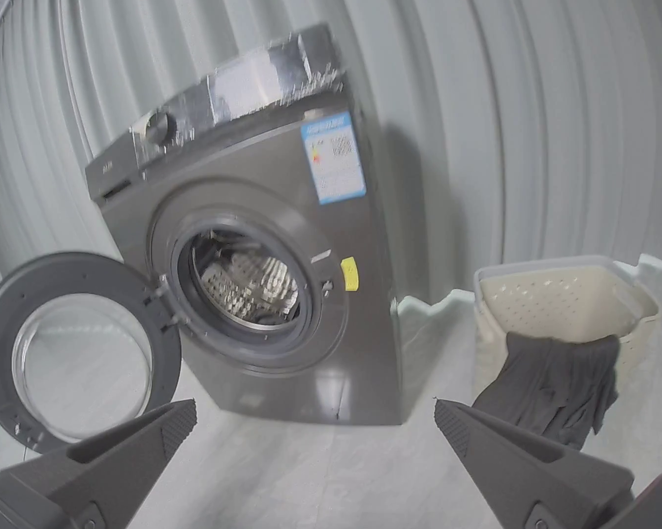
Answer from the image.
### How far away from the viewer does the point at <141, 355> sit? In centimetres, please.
about 46.4 cm

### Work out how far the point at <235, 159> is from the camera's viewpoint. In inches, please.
about 14.1 in

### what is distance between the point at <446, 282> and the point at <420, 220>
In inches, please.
about 11.9 in

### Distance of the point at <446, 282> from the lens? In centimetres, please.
about 101.0 cm

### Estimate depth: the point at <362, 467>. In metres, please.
about 0.531 m

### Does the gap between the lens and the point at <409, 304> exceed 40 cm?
yes

